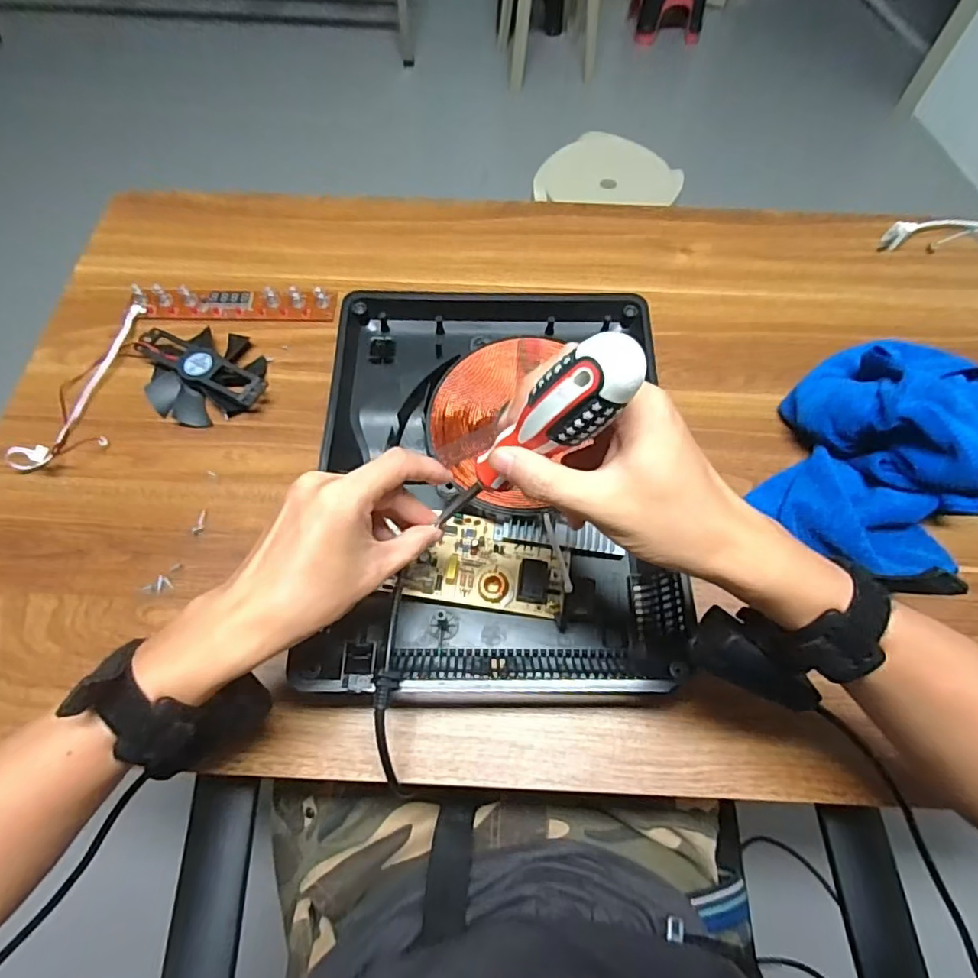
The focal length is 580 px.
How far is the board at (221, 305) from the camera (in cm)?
58.2
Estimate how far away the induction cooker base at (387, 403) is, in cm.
47.6
